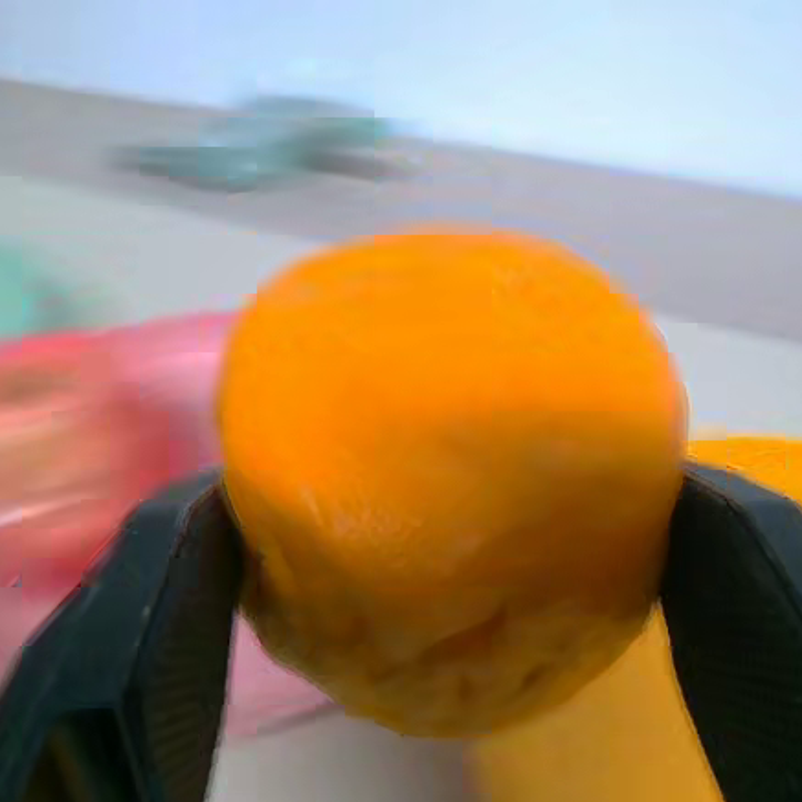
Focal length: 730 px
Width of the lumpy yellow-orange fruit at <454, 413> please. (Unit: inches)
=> 2.0 in
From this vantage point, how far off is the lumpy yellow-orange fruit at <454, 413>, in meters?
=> 0.074 m
